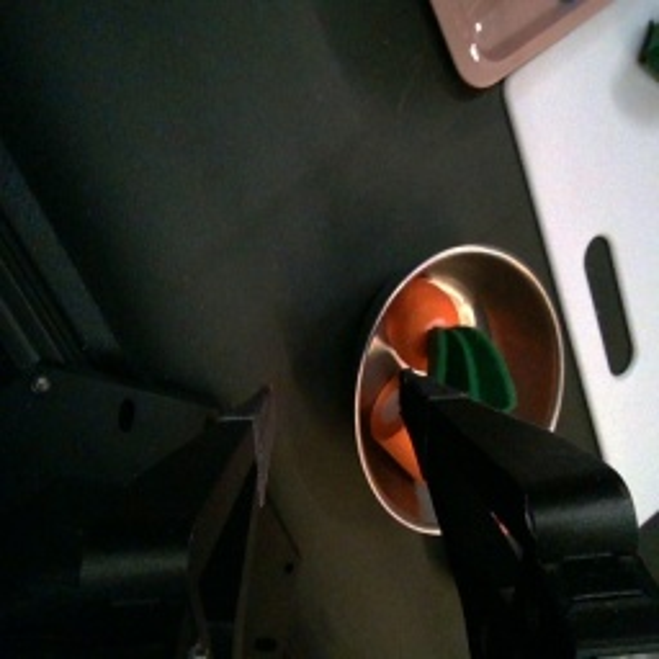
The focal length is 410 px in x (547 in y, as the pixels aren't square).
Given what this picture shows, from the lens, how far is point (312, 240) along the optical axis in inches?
9.21

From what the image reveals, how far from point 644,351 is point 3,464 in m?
0.389

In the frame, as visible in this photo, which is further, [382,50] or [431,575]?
[431,575]

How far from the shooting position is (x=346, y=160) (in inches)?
8.95

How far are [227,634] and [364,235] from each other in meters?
0.176

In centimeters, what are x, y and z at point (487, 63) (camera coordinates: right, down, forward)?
(8.4, -10.9, 21.5)

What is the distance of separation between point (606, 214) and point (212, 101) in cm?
24.5

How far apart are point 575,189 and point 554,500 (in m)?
0.227

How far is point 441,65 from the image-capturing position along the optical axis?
8.81 inches

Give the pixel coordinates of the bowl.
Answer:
(490, 310)

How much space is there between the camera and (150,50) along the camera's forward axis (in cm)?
20.4

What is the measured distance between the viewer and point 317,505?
0.269 m

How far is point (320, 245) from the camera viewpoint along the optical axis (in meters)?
0.235

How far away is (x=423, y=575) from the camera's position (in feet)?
0.964

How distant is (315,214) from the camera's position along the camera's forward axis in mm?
231

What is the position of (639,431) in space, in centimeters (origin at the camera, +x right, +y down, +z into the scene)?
(22.8, 5.5, 29.4)
